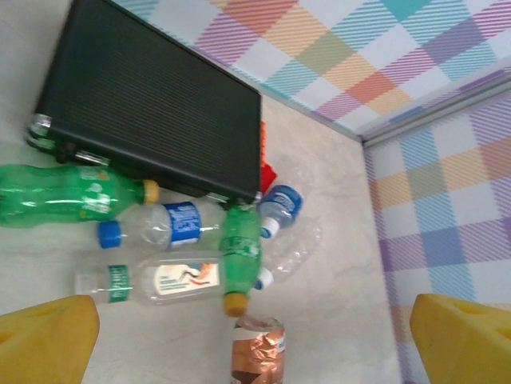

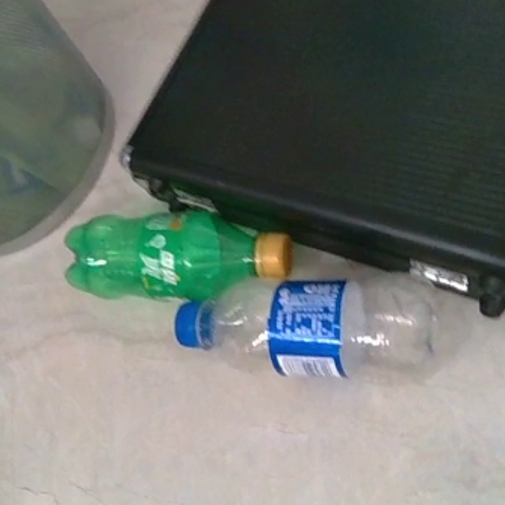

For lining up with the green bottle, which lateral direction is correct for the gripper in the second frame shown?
Left.

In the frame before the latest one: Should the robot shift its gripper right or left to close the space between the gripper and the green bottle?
Left.

